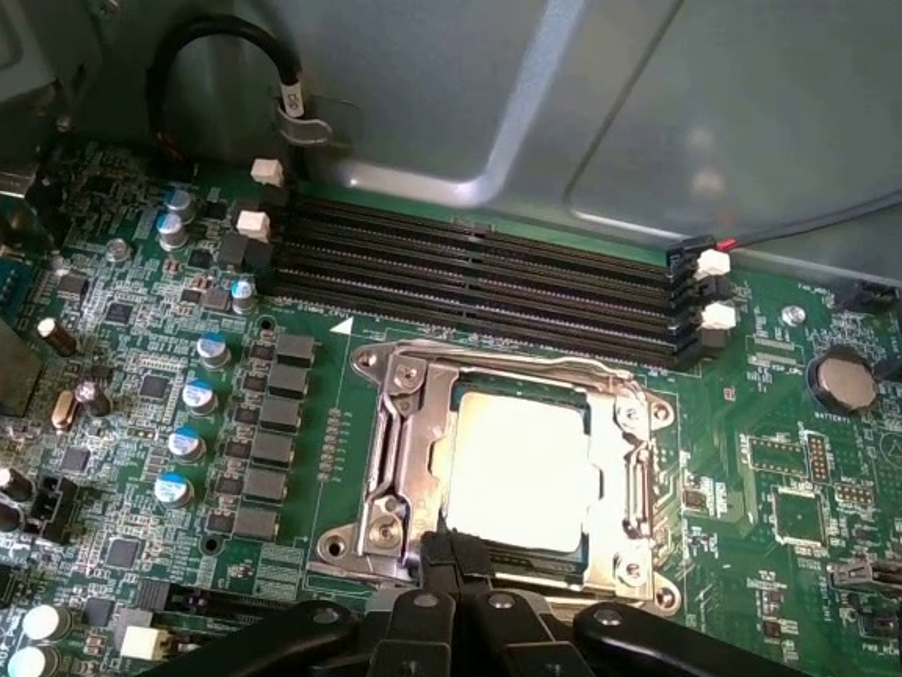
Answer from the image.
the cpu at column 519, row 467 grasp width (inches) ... 1.8
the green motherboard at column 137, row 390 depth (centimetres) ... 17.4
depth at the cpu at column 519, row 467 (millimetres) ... 173
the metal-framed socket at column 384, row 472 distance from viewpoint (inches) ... 6.7
